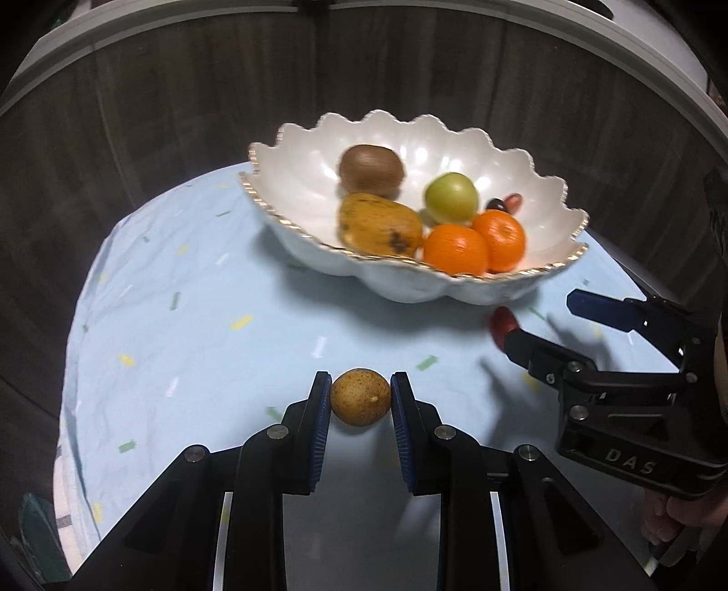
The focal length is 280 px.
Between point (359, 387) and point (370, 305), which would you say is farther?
point (370, 305)

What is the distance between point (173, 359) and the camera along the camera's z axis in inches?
5.79

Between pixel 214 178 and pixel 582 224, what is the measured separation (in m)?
0.40

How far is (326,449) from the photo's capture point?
0.13 meters

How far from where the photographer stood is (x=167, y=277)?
0.19 m

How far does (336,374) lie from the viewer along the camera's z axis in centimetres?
15.2

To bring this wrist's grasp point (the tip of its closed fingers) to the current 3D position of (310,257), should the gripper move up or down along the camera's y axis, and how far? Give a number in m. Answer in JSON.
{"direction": "up", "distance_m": 0.062}

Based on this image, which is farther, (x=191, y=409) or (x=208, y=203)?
(x=208, y=203)

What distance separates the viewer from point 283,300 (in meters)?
0.18

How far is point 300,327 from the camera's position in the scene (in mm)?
170

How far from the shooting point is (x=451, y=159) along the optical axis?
282mm

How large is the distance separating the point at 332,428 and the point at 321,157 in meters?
0.25

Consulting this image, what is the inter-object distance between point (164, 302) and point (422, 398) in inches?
7.52

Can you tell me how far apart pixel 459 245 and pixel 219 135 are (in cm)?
45.9

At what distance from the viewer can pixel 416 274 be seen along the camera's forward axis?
4.48 inches

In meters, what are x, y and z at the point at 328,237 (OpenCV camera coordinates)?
(-0.024, -0.055, 0.209)

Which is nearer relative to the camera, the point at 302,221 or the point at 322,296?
the point at 322,296

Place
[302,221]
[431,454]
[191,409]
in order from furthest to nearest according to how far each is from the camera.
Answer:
[302,221] → [191,409] → [431,454]

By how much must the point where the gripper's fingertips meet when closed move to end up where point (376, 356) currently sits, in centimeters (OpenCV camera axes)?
(1.0, -0.7, 3.0)

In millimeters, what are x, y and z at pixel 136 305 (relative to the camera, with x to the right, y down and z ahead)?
(-176, -3, 169)

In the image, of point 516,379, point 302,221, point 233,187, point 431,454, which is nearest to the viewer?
point 431,454

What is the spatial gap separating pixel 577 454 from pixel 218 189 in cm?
37.5

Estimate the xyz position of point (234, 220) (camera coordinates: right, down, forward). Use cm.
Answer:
(-12.0, -8.4, 23.7)

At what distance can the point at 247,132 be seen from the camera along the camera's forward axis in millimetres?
417

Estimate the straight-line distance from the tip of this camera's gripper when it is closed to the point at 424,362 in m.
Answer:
0.05

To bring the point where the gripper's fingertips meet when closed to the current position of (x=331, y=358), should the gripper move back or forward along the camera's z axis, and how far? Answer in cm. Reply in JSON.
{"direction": "forward", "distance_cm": 2.8}

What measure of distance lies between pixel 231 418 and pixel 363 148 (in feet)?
0.75
